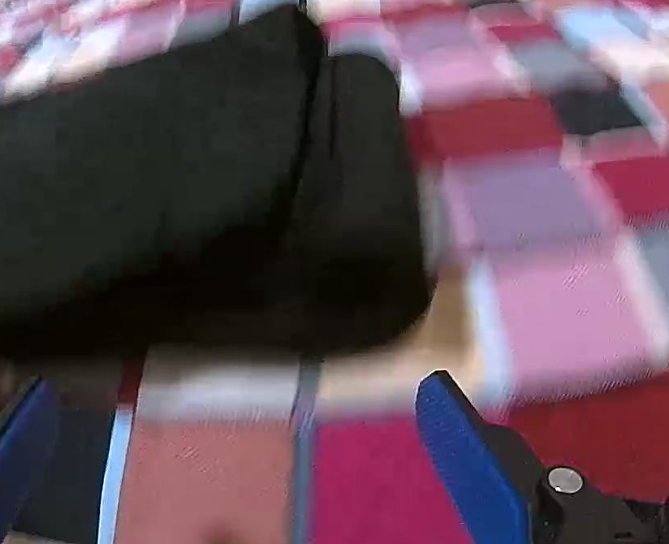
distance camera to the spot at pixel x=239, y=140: 189 mm
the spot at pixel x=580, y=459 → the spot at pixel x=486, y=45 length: 282 mm
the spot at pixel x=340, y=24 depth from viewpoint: 377 mm
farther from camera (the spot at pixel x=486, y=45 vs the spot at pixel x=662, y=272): the spot at pixel x=486, y=45
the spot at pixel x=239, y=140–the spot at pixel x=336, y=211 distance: 58 mm
